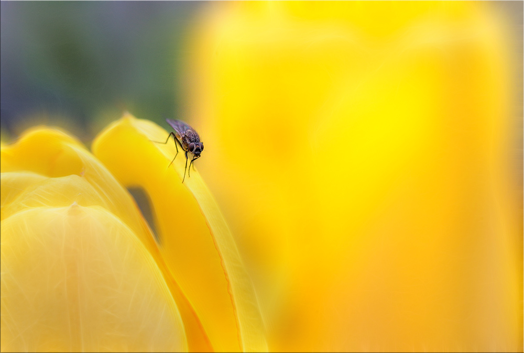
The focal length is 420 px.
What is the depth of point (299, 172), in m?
0.059
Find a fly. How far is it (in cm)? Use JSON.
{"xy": [185, 142], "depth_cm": 5.6}
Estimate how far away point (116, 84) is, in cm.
5.8
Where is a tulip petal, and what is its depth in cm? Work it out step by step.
Pixel: (187, 232)
Endpoints: (122, 119), (256, 349)
Apparent size = sqrt((256 - 122)**2 + (349 - 119)**2) = 266 px
Physical size ~ 3.5 cm
Depth = focal length * physical size / apparent size = 420 * 3.5 / 266 = 5.5 cm
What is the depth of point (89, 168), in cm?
5.6
